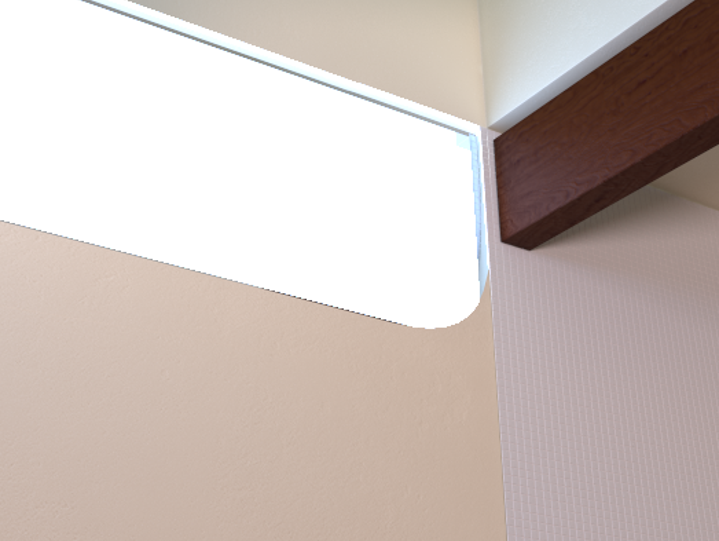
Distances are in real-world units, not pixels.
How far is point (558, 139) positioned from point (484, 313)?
0.43 metres

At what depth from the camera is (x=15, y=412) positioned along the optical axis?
1996 mm

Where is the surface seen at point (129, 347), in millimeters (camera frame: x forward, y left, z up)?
(2172, 414, -139)

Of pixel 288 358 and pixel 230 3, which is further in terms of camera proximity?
pixel 230 3

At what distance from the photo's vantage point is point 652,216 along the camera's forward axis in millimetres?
3211

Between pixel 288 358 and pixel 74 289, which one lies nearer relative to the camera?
pixel 74 289

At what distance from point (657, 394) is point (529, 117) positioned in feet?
2.34

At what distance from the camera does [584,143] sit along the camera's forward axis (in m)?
2.69

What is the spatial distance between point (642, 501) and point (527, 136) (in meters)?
0.87

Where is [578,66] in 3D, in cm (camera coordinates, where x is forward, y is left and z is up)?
(279, -49, 46)

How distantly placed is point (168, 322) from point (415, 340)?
574 millimetres

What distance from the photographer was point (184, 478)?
212 cm

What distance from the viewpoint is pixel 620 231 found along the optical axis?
3109 millimetres

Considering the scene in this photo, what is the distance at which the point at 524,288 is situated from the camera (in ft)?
9.24

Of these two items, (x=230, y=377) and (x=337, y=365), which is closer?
(x=230, y=377)

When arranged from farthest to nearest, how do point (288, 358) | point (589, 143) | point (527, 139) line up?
1. point (527, 139)
2. point (589, 143)
3. point (288, 358)

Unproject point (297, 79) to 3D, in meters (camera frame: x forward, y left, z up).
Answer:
(2.77, 0.14, 0.43)

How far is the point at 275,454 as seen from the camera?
2.25 meters

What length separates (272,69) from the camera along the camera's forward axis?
2731mm

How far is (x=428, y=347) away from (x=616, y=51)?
0.79 m

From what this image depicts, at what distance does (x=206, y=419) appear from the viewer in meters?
2.20

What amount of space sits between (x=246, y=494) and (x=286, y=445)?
138 mm

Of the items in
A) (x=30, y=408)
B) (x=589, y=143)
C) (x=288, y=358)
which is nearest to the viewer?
(x=30, y=408)
